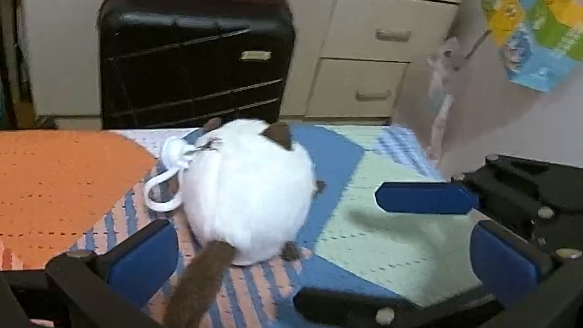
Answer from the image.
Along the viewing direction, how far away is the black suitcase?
78.4 cm

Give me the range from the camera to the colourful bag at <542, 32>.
75.3 cm

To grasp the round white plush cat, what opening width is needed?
6.9 cm

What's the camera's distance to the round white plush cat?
23.1 cm

